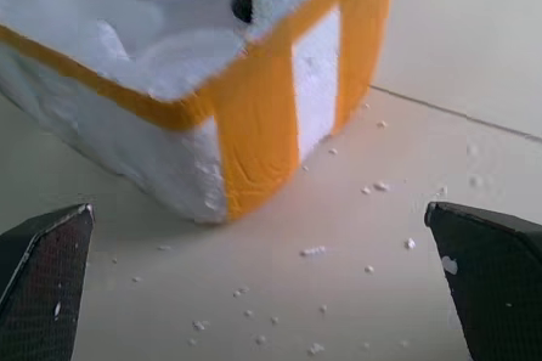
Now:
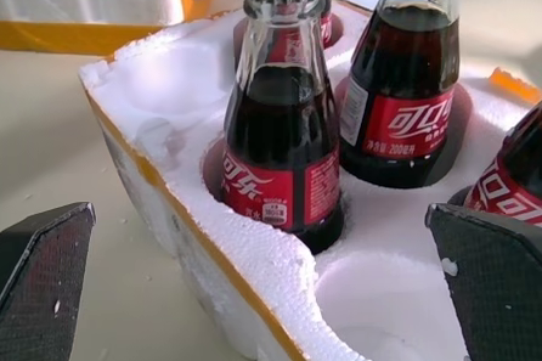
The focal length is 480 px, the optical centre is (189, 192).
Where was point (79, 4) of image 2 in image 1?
out of view
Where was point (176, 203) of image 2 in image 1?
[8, 36]
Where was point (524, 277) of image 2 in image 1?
on the gripper
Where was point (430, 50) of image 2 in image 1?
out of view
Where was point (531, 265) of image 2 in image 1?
on the gripper
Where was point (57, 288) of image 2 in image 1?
on the gripper
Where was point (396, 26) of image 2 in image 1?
out of view
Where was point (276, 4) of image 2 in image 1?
out of view
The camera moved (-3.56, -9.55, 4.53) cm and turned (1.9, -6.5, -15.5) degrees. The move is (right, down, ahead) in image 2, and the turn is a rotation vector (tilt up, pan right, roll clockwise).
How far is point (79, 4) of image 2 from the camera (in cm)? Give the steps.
Match in image 1: out of view, so can't triangulate
Estimated depth ≈ 45.8 cm
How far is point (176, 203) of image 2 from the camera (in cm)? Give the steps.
Match in image 1: (8, 36)
Lens distortion: small
Without the rotation = (8, 36) rotated by (-1.9, 6.5, 15.5) degrees = (112, 24)
Disparity in y = 24 - 203 = -179 px
Pixels from centre = 24 - 192 = -168 px
Depth = (focal length × move down - pixels from centre × move ahead) / disparity = (480 × (-9.55) - (-168) × 4.53) / (-179) = (-4584 - (-761.04)) / (-179) = -3822.96 / (-179) = 21.4 cm
